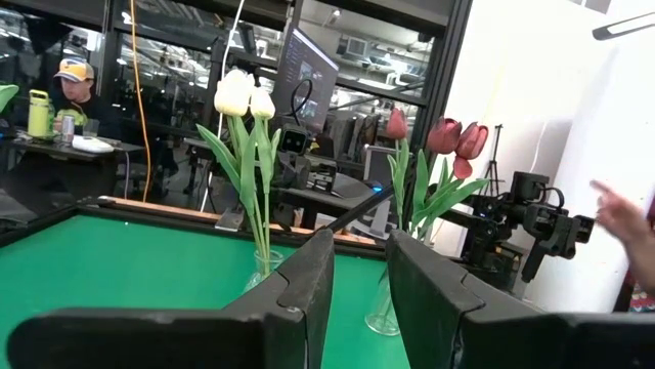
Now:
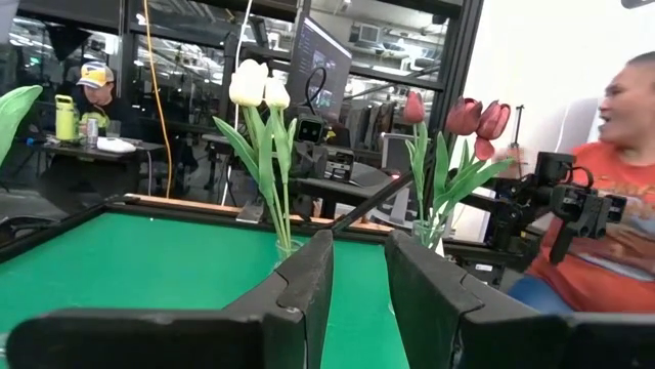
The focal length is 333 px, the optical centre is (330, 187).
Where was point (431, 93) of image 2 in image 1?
[414, 108]
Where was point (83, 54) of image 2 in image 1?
[62, 49]
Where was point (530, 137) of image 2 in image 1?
[507, 155]
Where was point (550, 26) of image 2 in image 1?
[528, 50]
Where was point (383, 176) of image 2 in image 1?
[364, 188]
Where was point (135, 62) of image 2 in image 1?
[118, 60]
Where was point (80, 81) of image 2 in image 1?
[58, 73]
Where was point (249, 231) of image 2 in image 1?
[227, 239]
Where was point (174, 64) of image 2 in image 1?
[158, 64]
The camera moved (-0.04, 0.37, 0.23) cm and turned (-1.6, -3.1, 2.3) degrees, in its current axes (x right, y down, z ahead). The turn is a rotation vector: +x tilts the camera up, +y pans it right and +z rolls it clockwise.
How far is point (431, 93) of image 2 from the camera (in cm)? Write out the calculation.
Match in image 1: (414, 108)
Lens distortion: small
With the camera's turn undone = (414, 108) rotated by (1.6, 3.1, -2.3) degrees = (431, 93)
Parallax in x = 431 - 431 = 0 px, too small to triangulate
Estimated depth ~ 367.2 cm
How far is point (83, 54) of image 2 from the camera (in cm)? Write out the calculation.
Match in image 1: (62, 49)
Lens distortion: small
With the camera's turn undone = (62, 49) rotated by (1.6, 3.1, -2.3) degrees = (82, 54)
Parallax in x = 82 - 83 = -1 px, too small to triangulate
Estimated depth ~ 310.5 cm
